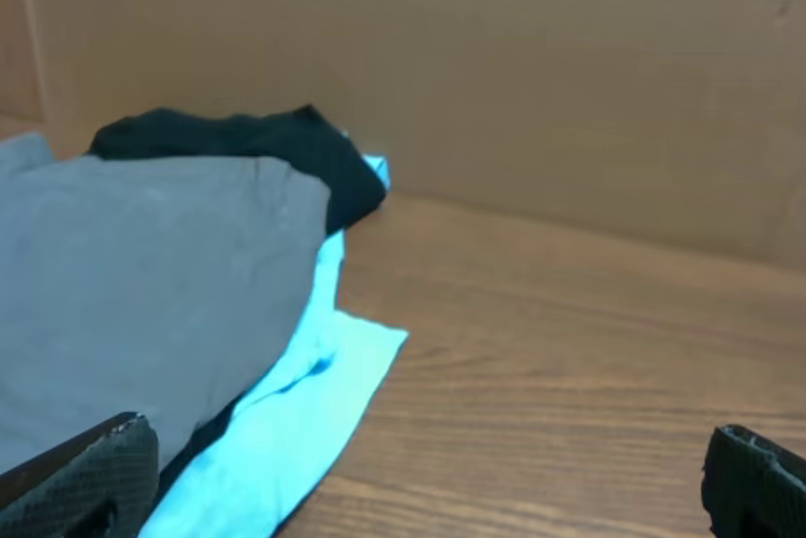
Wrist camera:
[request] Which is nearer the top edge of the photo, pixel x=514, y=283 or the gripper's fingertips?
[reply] pixel x=514, y=283
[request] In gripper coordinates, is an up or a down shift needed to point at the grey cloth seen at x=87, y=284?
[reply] down
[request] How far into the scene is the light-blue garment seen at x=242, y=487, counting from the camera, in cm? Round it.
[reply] around 26 cm
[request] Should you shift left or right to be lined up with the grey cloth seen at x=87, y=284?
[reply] left
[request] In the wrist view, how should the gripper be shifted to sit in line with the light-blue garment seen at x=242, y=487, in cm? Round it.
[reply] left 9 cm and down 14 cm
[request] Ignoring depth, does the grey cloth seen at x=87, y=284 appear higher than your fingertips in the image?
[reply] yes
